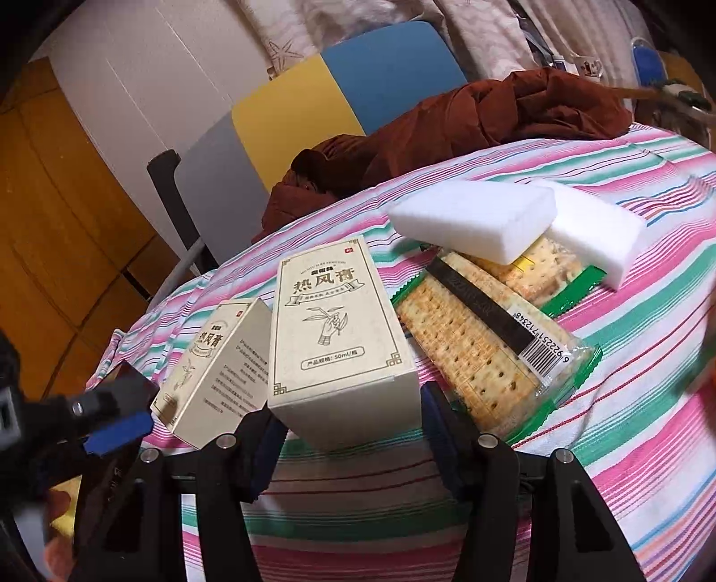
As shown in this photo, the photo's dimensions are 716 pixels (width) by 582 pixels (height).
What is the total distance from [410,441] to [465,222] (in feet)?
0.354

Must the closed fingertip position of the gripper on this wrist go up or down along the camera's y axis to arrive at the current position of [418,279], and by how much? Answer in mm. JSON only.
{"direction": "up", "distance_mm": 56}

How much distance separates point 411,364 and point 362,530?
73mm

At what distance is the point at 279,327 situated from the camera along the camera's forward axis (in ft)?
0.372

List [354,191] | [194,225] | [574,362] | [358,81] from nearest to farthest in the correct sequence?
1. [574,362]
2. [354,191]
3. [358,81]
4. [194,225]

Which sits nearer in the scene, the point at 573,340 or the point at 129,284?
the point at 573,340

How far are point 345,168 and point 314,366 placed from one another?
48.2 cm

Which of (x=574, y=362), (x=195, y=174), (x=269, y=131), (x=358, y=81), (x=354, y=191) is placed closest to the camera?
(x=574, y=362)

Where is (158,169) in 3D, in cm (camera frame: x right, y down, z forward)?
(-89.7, -65.5, 87.6)

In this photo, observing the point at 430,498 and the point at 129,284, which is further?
the point at 129,284

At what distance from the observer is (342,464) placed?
113mm

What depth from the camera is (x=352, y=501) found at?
9.9cm

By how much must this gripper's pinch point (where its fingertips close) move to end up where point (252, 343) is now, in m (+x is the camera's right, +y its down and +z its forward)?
(-0.064, -0.019, 0.030)

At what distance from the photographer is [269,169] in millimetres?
785

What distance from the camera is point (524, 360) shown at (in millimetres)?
90

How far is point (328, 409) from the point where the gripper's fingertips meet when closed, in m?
0.040

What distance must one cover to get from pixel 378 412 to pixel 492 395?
4.3cm

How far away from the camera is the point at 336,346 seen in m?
0.098

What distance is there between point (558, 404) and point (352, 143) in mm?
626

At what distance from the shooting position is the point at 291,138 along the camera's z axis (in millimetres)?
720

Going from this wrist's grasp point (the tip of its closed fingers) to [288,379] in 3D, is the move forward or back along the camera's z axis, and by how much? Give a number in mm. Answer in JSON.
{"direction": "back", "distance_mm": 37}

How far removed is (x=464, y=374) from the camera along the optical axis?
4.06 inches

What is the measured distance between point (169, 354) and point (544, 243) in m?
0.377

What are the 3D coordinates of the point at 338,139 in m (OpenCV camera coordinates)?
(-0.041, -0.414, 0.554)

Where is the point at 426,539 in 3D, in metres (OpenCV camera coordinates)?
(0.026, 0.084, 0.075)

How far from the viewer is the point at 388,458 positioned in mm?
107

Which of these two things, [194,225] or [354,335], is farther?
[194,225]
